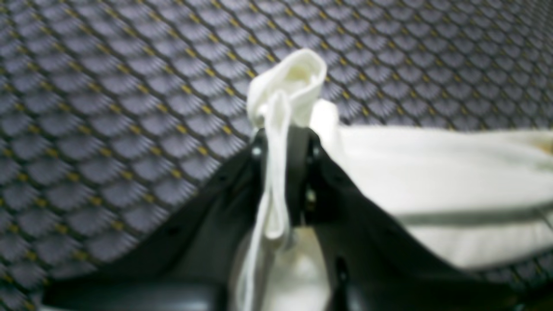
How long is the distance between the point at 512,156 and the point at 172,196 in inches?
11.95

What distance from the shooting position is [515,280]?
199 mm

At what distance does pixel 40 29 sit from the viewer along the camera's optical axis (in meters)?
0.205

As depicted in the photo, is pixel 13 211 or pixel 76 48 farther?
pixel 76 48

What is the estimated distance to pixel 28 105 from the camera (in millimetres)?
188

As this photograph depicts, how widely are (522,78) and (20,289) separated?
1.657 ft

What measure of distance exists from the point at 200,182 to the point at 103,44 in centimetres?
15.5

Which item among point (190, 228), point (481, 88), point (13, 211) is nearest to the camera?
point (190, 228)

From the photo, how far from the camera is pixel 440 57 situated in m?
0.257

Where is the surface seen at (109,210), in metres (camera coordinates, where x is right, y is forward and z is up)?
(-0.132, 0.179, -0.040)

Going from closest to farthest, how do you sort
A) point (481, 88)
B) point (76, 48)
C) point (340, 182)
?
point (340, 182) < point (76, 48) < point (481, 88)

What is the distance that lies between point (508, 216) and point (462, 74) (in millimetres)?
152

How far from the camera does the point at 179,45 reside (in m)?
0.220

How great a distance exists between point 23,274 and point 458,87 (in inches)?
16.24

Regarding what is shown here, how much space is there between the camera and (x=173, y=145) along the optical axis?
7.80 inches

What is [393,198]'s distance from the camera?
0.187m

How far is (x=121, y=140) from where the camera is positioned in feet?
0.632

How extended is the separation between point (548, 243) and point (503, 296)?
26.9 cm

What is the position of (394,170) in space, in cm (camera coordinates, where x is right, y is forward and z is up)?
(9.4, 19.6, -1.0)

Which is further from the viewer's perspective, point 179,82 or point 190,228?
point 179,82

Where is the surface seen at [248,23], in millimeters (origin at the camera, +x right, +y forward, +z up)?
(-33, 238, 137)

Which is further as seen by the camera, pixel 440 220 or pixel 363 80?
pixel 363 80

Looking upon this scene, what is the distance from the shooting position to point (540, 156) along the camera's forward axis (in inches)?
8.81
